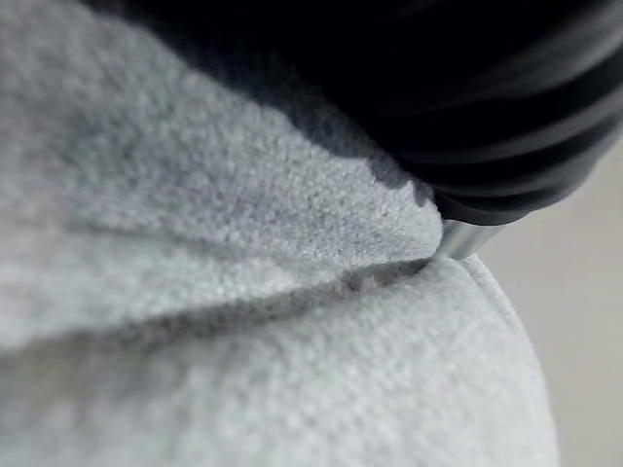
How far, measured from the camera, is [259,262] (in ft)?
0.217

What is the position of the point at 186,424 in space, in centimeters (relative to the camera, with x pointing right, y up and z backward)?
(-2.4, -3.3, -5.3)

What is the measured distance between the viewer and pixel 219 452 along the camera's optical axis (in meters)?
0.053

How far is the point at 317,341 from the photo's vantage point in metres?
0.063

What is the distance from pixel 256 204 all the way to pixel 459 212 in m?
0.056

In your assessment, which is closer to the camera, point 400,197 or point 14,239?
point 14,239

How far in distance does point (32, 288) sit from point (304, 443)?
0.186ft

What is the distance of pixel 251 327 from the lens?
0.204ft

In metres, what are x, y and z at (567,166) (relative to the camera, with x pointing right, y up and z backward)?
(0.052, 0.016, -0.062)

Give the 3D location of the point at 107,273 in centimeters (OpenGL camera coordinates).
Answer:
(-3.8, -0.6, -5.3)

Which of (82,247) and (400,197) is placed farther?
(400,197)

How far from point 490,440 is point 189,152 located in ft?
0.287

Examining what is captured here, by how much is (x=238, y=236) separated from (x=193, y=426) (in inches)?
1.53

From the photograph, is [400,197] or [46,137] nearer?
[46,137]

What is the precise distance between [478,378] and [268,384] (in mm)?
48

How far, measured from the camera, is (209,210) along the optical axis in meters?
0.064

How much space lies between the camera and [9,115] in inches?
1.85

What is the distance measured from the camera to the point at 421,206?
7.7 centimetres

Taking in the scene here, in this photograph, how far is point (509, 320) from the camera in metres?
0.089

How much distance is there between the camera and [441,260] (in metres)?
0.097

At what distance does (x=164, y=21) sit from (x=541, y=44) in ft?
0.181
